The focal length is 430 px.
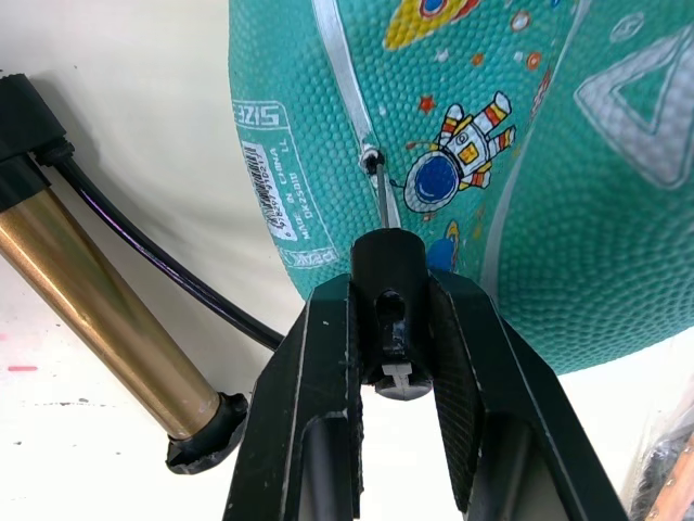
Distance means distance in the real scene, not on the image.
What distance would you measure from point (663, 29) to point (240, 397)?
0.222 meters

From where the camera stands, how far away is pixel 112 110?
0.174 metres

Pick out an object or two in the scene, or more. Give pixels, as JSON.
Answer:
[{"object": "needle", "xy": [382, 199]}]

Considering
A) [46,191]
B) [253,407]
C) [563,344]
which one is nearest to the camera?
[253,407]

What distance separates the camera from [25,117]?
154mm

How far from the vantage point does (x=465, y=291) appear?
84mm

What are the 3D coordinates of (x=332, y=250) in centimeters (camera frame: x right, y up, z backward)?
(-0.5, 0.2, -13.1)

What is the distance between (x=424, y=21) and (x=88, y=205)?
150mm

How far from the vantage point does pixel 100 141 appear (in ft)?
0.579

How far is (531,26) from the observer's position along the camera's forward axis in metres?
0.100

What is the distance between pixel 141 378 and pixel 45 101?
0.398ft

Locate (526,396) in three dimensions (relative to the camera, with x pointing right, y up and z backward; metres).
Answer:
(0.026, -0.021, -0.062)

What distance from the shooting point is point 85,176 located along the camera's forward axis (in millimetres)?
175

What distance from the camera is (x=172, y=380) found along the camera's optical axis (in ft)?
0.646

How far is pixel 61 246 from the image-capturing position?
0.164 metres

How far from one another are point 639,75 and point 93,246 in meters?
0.188

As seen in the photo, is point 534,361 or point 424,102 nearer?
point 534,361

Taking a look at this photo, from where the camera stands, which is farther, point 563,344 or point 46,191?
point 46,191
